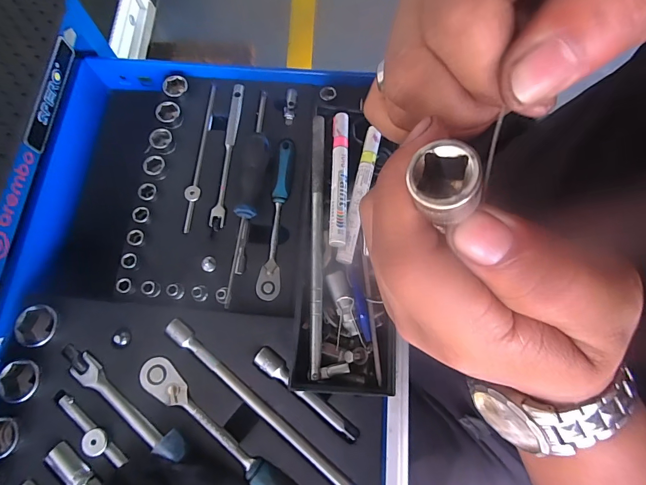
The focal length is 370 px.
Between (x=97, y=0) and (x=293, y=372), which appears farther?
(x=97, y=0)

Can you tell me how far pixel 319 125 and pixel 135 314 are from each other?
0.272 m

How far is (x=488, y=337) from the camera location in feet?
0.358

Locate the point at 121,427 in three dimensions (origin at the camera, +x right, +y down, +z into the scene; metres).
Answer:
(-0.191, 0.174, 0.346)

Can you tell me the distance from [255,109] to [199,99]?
7.3cm

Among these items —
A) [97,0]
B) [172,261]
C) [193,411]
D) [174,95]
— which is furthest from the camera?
[97,0]

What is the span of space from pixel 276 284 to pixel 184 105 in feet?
0.829

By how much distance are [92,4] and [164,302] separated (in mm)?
2376

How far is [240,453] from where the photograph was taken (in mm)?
344

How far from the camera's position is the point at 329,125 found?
15.42 inches

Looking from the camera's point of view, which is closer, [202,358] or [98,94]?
[202,358]

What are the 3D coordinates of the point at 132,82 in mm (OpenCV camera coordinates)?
(-251, -211, 481)

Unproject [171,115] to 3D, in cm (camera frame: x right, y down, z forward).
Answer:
(-18.4, -15.5, 44.4)

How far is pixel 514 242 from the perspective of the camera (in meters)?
0.100

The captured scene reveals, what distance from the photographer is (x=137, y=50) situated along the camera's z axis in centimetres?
151.5

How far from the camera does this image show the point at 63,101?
1.338 feet

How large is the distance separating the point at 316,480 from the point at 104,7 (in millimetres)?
2583

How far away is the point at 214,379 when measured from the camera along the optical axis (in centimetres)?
36.3

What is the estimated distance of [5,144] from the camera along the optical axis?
0.343m

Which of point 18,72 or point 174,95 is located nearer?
point 18,72

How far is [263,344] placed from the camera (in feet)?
1.211

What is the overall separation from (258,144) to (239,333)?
20.6cm

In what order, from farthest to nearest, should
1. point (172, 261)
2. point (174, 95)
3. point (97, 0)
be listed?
point (97, 0), point (174, 95), point (172, 261)
